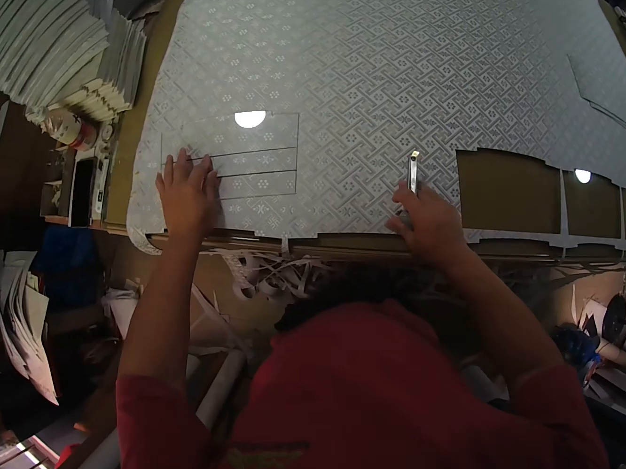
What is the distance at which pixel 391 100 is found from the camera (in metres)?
0.460

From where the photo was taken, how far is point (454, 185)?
44.8cm

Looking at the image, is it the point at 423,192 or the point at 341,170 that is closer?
the point at 423,192

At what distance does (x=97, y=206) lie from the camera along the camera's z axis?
1.664 feet

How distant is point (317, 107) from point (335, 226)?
0.690 feet

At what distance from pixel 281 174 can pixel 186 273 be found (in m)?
0.223

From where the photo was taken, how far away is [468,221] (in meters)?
0.445

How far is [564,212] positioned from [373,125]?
44.1 centimetres

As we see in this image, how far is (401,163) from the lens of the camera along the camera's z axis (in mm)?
456

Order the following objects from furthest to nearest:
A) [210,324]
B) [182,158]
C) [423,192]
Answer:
[210,324] → [182,158] → [423,192]

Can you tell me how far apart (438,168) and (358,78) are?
0.218 meters

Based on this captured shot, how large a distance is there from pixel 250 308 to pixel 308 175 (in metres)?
1.020

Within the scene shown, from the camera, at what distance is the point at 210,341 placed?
1.386 metres

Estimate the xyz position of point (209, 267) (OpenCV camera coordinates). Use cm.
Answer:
(-53.6, 17.6, 142.5)

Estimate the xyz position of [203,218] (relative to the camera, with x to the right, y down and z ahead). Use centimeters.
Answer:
(-17.1, -2.4, 42.9)

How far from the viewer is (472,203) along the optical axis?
0.443 meters

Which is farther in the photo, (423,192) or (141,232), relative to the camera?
(141,232)

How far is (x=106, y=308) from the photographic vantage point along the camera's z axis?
1353mm

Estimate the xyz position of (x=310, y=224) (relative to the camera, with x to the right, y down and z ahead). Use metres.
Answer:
(-0.004, -0.016, 0.466)

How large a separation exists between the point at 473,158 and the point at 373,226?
0.741 ft

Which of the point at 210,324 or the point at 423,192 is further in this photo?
the point at 210,324

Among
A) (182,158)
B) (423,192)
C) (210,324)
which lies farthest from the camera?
(210,324)

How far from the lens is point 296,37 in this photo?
18.80 inches
